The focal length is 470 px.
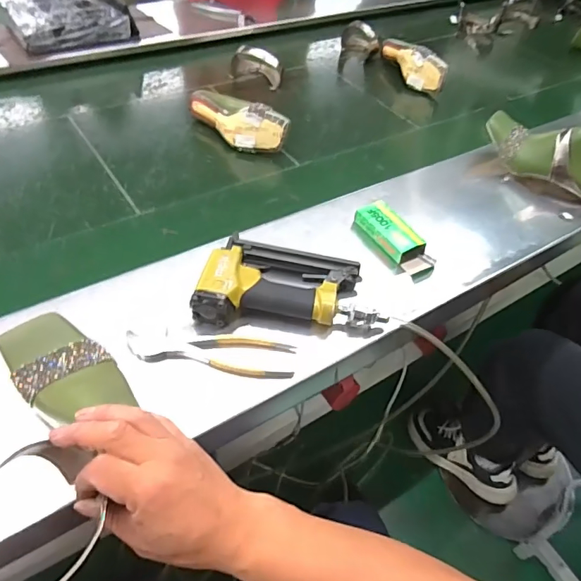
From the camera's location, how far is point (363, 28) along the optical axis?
1193 millimetres

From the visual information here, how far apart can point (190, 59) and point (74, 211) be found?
691mm

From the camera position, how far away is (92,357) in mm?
478

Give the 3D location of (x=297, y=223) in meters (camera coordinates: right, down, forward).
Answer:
(0.010, -0.099, 0.701)

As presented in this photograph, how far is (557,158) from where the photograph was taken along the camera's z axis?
2.663 ft

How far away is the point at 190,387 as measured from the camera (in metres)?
0.534

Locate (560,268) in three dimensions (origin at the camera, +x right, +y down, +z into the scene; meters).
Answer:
(0.938, -0.075, 1.636)

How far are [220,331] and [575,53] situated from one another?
5.133 feet

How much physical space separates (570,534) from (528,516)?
17.8cm

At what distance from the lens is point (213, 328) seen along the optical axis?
0.573m

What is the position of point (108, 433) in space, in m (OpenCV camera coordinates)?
(-0.134, 0.105, 0.347)

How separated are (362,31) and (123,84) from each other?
0.615 m

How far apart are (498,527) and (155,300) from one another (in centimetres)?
101.0

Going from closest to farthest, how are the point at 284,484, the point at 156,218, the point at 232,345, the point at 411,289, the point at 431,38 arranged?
the point at 232,345, the point at 411,289, the point at 156,218, the point at 284,484, the point at 431,38

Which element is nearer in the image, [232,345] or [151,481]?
[151,481]

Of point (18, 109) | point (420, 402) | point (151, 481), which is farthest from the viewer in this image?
point (420, 402)

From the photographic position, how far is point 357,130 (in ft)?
3.263

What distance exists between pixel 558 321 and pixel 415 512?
24.55 inches

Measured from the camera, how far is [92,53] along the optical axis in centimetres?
107.8

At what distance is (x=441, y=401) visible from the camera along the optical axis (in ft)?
4.038

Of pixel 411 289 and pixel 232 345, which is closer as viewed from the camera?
pixel 232 345

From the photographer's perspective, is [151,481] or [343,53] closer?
[151,481]

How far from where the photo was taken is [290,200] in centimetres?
79.0
